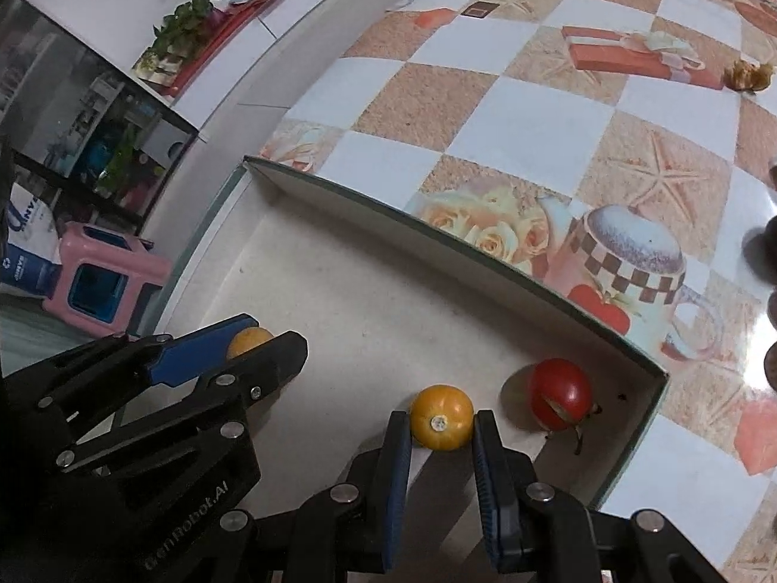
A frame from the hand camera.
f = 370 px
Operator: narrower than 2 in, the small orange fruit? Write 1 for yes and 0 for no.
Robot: 1
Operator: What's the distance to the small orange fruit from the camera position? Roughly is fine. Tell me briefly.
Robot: 5 in, roughly.
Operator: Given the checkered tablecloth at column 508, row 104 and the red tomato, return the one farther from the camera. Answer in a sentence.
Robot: The checkered tablecloth is farther.
